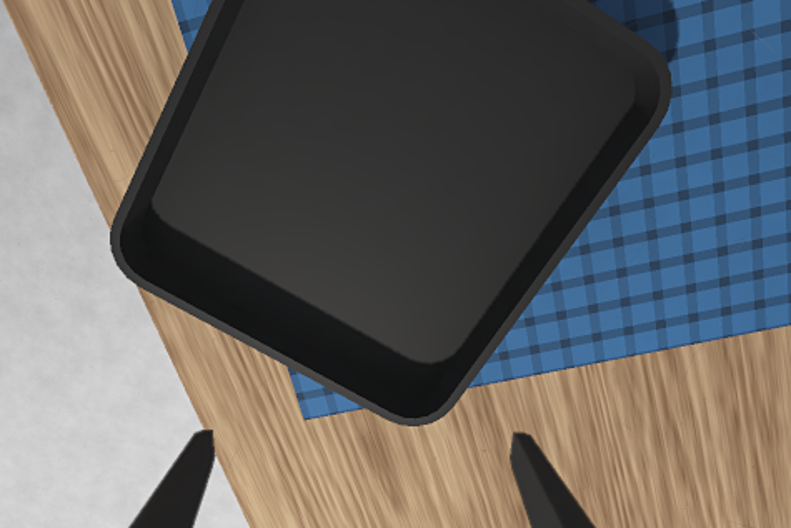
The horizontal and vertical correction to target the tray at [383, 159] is 1.5 centimeters right and 1.1 centimeters up.
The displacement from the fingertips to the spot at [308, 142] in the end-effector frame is 3.5 centimeters left, 2.2 centimeters up and 27.5 centimeters forward.
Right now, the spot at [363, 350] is 29.5 centimeters from the gripper tips.
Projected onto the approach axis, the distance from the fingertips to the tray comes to 27.3 centimeters.
